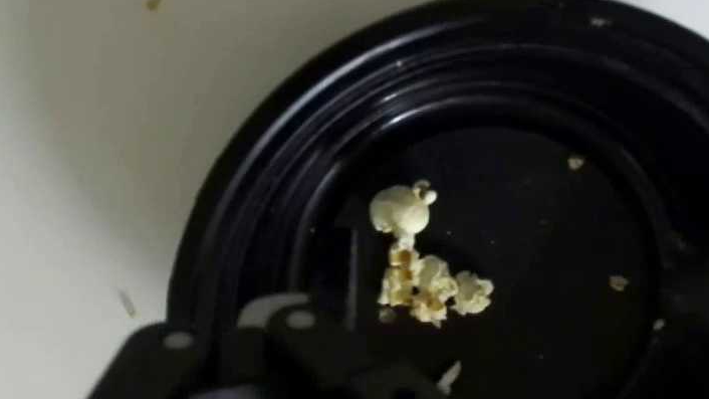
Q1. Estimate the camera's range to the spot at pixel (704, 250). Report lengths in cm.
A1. The depth is 14.5 cm.

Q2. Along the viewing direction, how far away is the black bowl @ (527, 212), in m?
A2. The camera is 0.236 m from the black bowl @ (527, 212).

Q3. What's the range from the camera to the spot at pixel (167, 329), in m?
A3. It's roughly 0.114 m from the lens.

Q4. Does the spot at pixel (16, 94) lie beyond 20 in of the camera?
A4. Nope

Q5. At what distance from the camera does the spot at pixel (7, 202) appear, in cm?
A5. About 23.6 cm from the camera.

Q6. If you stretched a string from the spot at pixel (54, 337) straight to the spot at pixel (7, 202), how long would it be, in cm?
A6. Best guess: 4.7 cm.

